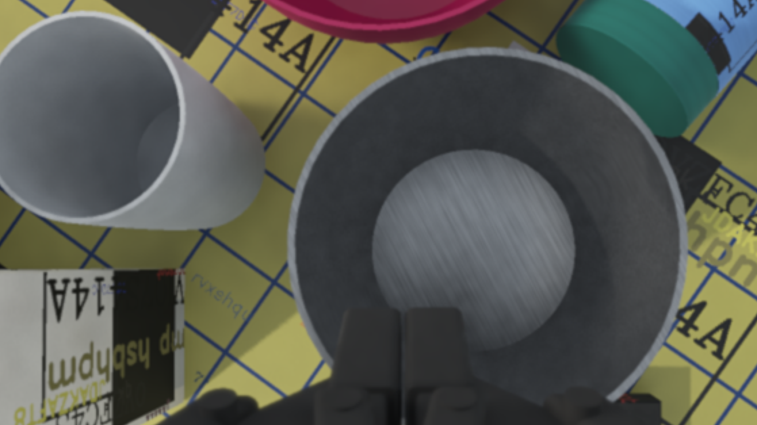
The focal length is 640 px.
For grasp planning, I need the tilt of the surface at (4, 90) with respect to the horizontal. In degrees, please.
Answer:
About 90 deg
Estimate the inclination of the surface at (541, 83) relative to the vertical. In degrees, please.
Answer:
About 3 deg
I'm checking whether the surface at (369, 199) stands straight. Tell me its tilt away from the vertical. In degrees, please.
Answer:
About 11 deg
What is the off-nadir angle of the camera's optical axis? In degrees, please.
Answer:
About 8 deg
